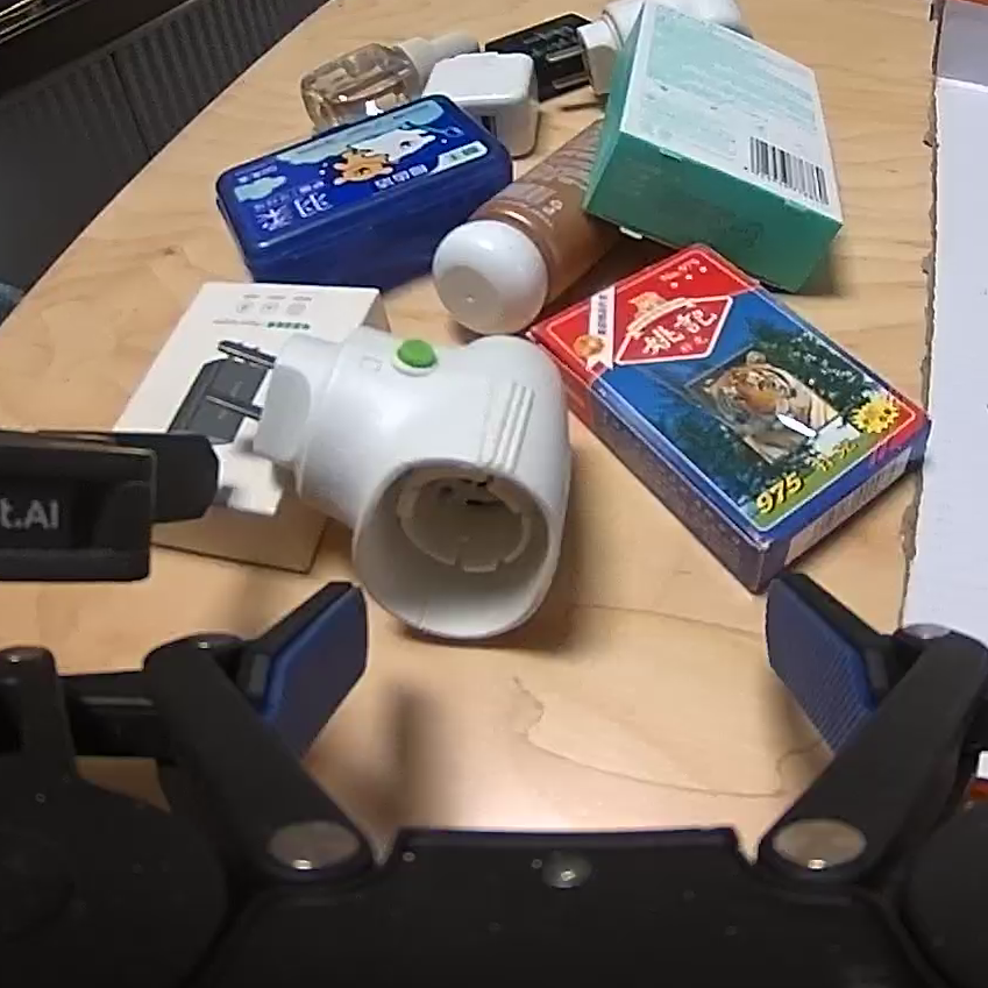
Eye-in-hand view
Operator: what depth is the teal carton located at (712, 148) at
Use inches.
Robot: Close to 9 in.
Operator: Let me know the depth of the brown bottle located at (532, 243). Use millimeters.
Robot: The camera is 237 mm from the brown bottle located at (532, 243).
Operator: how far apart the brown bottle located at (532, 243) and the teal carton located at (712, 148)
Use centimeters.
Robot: Roughly 6 cm in a straight line.
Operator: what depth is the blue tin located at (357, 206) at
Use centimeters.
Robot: The depth is 25 cm.
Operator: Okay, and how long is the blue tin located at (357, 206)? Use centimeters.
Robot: I'd guess 9 cm.
